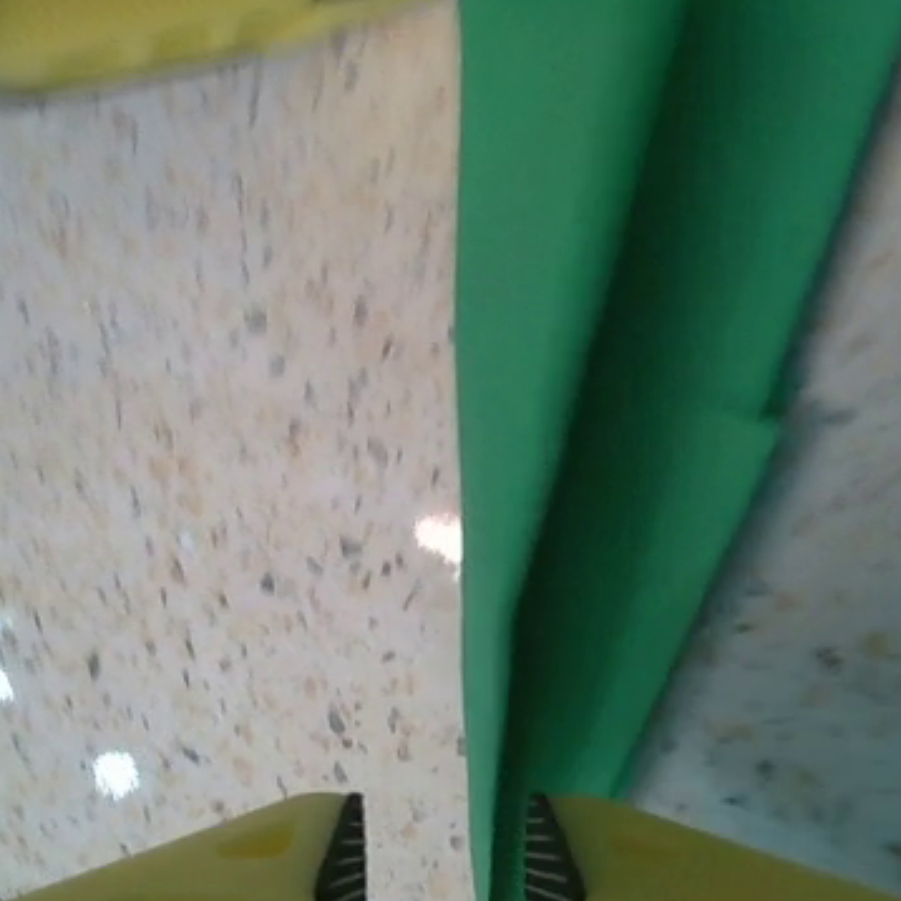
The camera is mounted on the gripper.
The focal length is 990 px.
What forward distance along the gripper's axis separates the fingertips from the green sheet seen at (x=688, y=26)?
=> That'd be 4.7cm.
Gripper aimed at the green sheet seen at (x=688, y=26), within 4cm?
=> no
